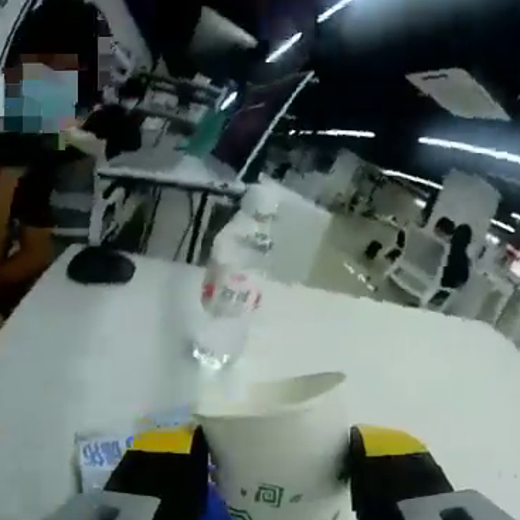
Judging by eye, the cup is 8.4 centimeters from the camera.
In camera coordinates, the bottle has a depth of 25.9 centimeters.
Side to side, the width of the bottle is about 5.1 centimeters.
